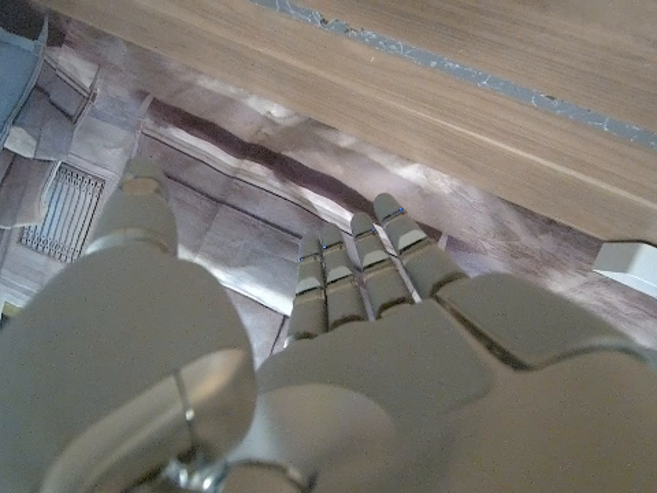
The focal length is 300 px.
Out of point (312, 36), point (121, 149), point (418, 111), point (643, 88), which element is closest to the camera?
point (643, 88)

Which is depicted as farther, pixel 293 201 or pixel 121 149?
pixel 121 149

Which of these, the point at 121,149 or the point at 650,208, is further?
the point at 121,149

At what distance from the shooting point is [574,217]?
45.7cm

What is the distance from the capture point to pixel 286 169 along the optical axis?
529 mm

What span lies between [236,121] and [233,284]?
0.888ft

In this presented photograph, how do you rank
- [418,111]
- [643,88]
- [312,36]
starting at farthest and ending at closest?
[418,111], [312,36], [643,88]

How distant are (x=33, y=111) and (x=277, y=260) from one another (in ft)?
1.937

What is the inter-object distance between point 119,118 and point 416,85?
566mm

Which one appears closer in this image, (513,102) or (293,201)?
(513,102)

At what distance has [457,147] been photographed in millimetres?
405

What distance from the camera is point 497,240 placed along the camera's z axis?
52.8 cm

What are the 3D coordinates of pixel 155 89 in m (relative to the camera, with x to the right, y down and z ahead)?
(-0.328, -0.272, 0.576)

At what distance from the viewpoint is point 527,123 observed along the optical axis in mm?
295

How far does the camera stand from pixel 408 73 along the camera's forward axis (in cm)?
30.2

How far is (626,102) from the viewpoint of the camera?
22.2 centimetres

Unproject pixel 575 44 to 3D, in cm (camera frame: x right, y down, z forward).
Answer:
(15.4, -11.6, 19.7)

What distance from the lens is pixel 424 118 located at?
37.1 centimetres

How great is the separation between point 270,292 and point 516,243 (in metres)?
0.422

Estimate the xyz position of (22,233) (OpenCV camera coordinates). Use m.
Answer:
(-0.650, -0.025, 0.633)

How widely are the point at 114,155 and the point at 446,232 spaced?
2.163 ft

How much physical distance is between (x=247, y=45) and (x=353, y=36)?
17.7 cm

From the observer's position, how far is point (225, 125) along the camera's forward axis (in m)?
0.551
